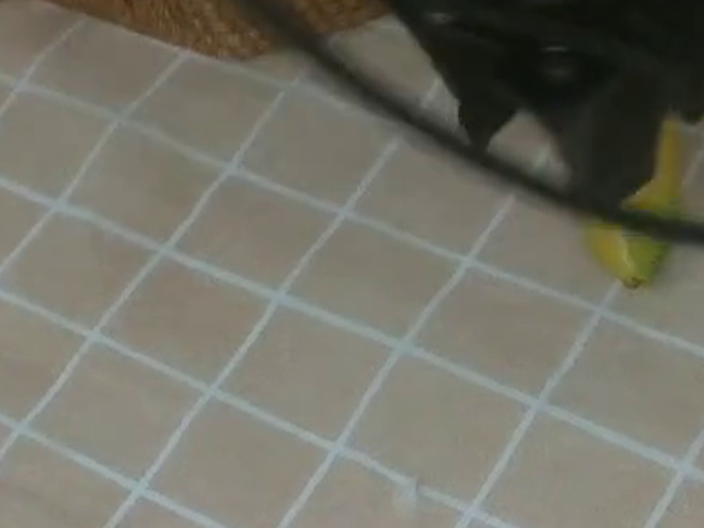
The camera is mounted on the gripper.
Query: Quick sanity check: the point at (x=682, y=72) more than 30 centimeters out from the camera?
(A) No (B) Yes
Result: (B)
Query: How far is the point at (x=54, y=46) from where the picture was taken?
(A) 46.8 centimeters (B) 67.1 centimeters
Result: (B)
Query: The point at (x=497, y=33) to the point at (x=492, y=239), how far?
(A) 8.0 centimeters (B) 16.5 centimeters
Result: (B)
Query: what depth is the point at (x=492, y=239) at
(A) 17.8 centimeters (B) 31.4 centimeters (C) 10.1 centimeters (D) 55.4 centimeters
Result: (D)
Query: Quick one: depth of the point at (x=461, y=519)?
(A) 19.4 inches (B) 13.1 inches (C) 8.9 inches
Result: (A)
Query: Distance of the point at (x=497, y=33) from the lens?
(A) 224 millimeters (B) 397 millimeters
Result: (B)
